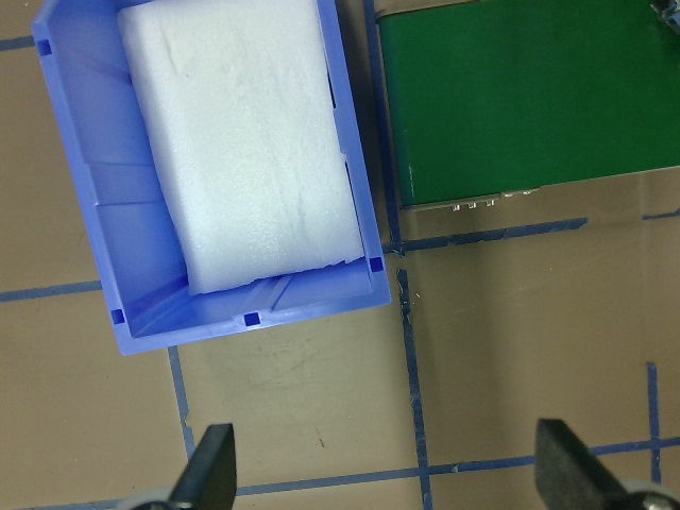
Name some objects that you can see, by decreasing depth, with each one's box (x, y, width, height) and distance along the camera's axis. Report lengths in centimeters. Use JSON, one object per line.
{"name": "white foam block", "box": [118, 0, 245, 293], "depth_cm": 43.3}
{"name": "green board", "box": [379, 0, 301, 206], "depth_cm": 39.2}
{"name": "blue plastic bin", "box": [33, 0, 357, 355], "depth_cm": 38.9}

